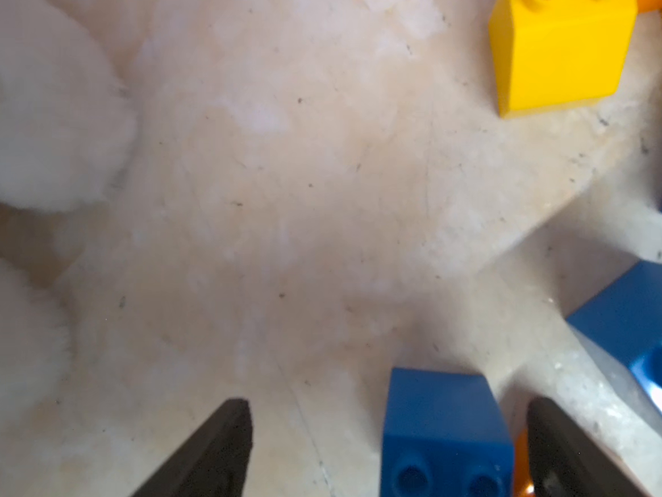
L/R of the small blue brick at pixel [444, 455] w.r.t. gripper: right
depth at the small blue brick at pixel [444, 455]: 8.4 centimetres
